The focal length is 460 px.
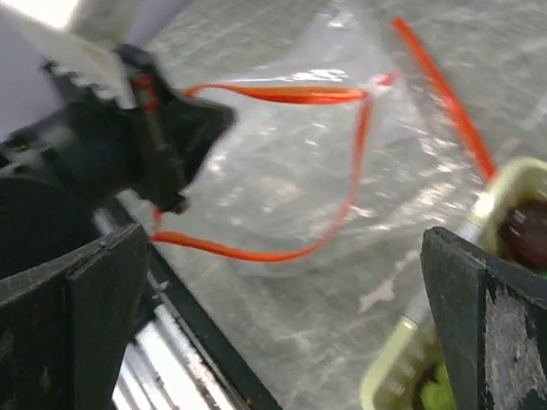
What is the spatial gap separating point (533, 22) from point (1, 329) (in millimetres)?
531

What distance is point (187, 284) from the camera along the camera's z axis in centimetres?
48.1

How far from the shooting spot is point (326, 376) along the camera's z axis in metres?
0.39

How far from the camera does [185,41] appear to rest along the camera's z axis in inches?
25.55

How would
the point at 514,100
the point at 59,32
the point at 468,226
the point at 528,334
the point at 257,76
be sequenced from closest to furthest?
1. the point at 528,334
2. the point at 59,32
3. the point at 468,226
4. the point at 514,100
5. the point at 257,76

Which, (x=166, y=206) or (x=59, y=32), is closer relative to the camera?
(x=59, y=32)

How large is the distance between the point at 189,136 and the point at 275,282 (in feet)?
0.65

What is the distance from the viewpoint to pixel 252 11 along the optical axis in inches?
24.56

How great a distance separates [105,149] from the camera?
24.4 centimetres

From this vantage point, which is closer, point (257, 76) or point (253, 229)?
point (253, 229)

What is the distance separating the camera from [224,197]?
0.50 metres

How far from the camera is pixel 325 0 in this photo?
22.85 inches

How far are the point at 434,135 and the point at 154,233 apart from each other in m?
0.31

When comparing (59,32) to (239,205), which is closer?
(59,32)

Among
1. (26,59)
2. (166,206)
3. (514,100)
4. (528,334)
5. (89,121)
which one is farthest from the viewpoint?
(26,59)

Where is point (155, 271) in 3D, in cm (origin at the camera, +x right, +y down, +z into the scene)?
(-12.4, 7.1, 50.4)

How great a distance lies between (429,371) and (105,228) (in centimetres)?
39.0

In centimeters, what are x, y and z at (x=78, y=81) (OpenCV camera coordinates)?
(-9.8, -6.2, 23.4)

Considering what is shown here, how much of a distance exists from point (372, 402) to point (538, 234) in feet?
0.54

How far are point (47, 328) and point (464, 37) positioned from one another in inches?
19.74

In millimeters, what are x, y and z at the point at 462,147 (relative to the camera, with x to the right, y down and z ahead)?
(179, -54, 425)

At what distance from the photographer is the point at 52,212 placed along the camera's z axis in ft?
0.69

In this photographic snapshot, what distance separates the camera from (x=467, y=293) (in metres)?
0.11
